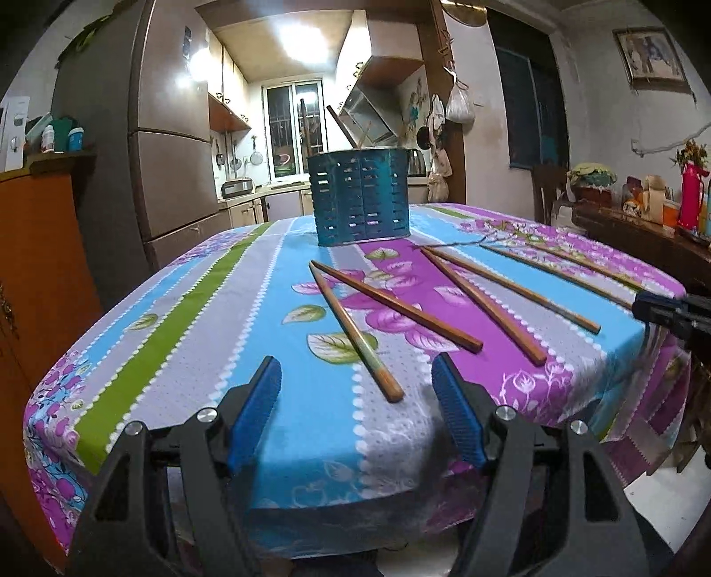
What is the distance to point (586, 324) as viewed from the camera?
14.1cm

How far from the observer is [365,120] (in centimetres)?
226.5

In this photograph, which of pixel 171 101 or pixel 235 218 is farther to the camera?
pixel 235 218

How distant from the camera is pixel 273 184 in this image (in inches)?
123.16

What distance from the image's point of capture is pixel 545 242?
335 mm

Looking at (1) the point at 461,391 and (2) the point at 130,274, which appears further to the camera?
(2) the point at 130,274

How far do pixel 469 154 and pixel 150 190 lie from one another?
151.5 cm

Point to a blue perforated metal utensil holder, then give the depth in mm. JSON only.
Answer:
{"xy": [362, 198], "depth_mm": 375}

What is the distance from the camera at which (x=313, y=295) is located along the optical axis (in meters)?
0.240

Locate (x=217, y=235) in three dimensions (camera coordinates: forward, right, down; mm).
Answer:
(681, -386, -162)

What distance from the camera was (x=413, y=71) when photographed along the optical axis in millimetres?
1473

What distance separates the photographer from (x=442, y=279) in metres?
0.246

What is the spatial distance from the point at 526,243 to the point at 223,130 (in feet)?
11.046

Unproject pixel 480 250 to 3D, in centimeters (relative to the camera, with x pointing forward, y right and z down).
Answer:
(32.1, 15.9, -5.6)

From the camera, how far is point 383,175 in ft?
1.198

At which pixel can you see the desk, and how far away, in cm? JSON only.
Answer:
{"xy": [213, 337], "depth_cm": 18.5}

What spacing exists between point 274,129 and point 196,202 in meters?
2.735

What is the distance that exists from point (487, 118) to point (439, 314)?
1651 mm

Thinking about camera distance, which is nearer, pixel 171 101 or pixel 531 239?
pixel 531 239
